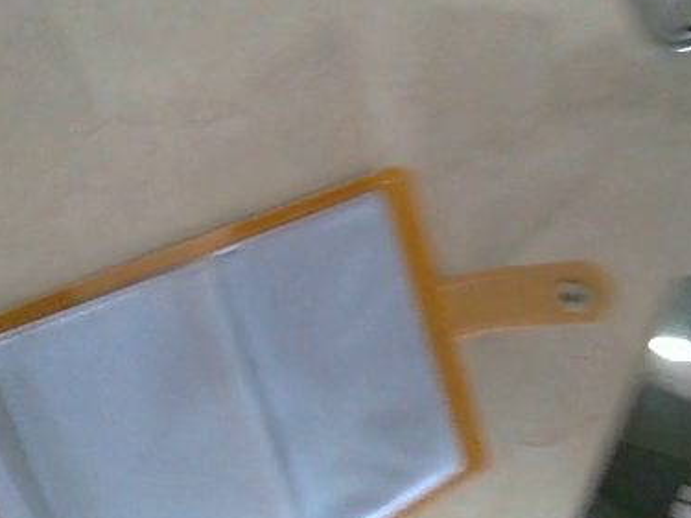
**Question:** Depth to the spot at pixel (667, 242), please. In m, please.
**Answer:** 0.299

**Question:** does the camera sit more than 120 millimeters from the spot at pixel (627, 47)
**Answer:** Yes

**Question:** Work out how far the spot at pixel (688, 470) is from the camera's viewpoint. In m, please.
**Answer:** 0.134

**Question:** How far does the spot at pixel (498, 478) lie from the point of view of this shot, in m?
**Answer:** 0.253

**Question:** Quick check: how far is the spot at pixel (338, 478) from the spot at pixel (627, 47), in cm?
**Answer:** 19.7

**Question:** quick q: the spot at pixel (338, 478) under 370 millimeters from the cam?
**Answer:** Yes

